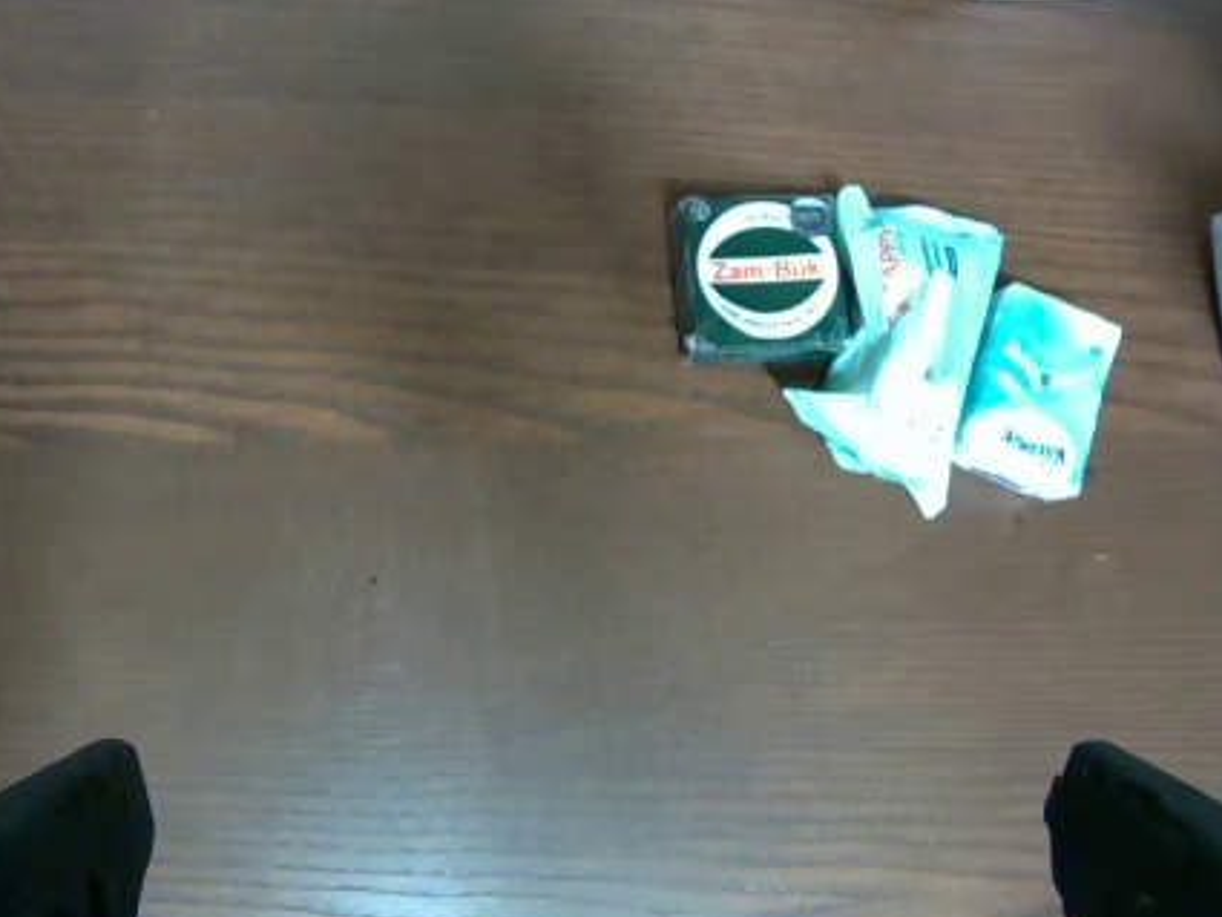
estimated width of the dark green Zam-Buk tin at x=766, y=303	6.4 cm
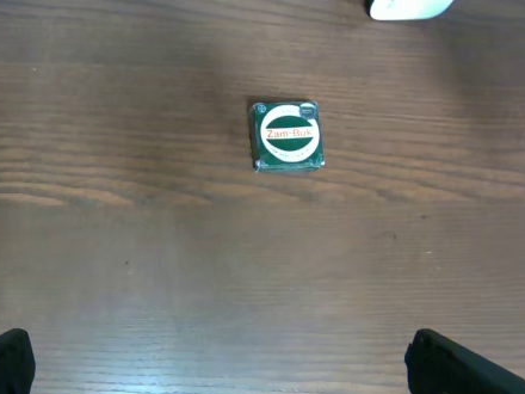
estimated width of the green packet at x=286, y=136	6.4 cm
